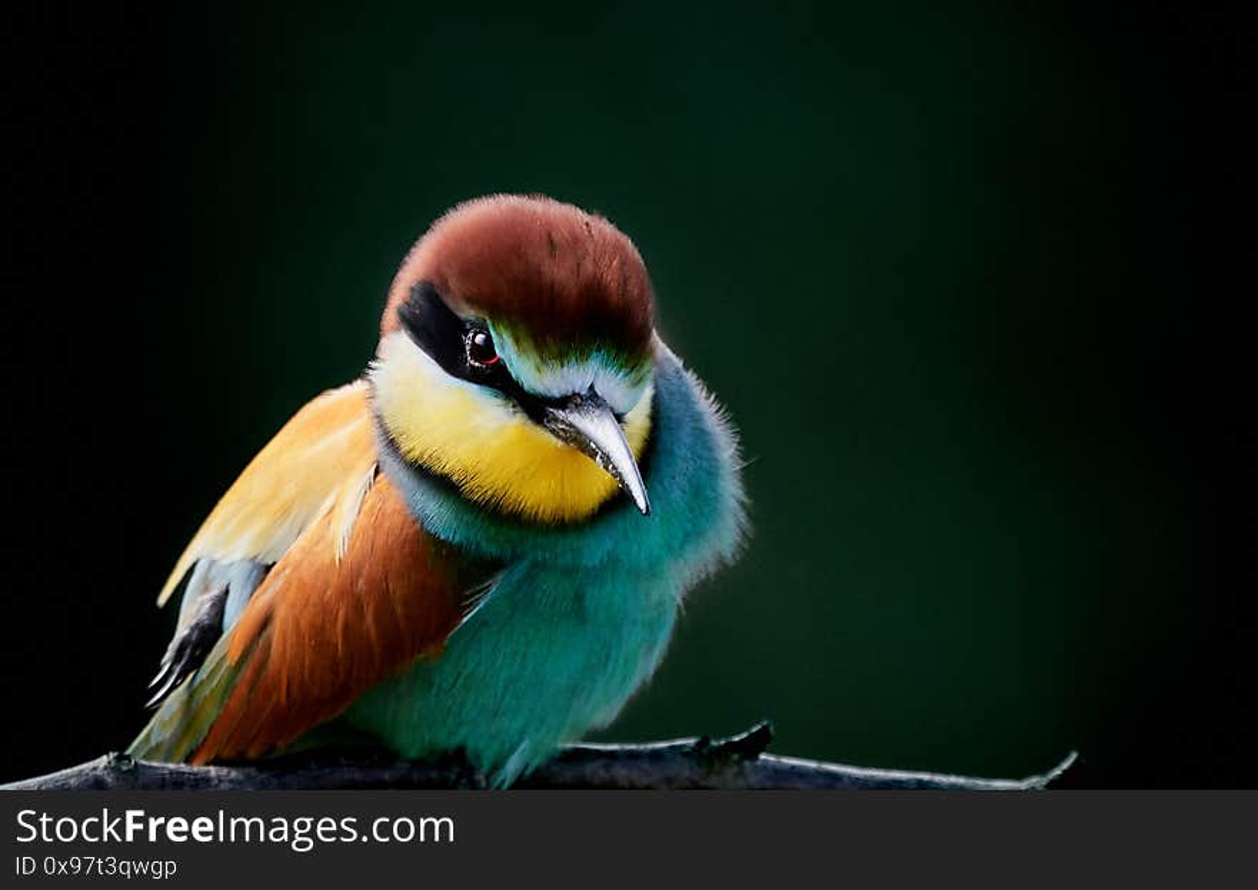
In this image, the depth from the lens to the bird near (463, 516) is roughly 0.380m.
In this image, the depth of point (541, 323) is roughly 0.349m.
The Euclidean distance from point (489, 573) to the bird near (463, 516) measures 0.012m.
